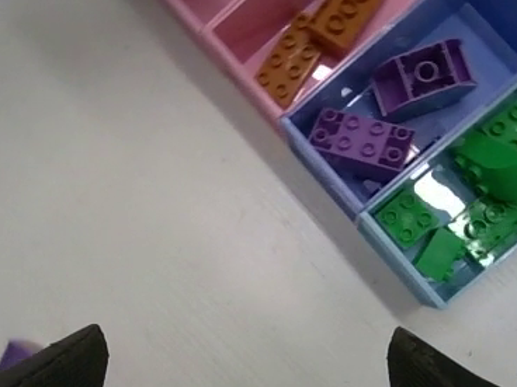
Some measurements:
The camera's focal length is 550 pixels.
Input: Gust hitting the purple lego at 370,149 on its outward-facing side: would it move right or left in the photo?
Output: left
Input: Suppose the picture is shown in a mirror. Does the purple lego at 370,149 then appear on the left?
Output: yes
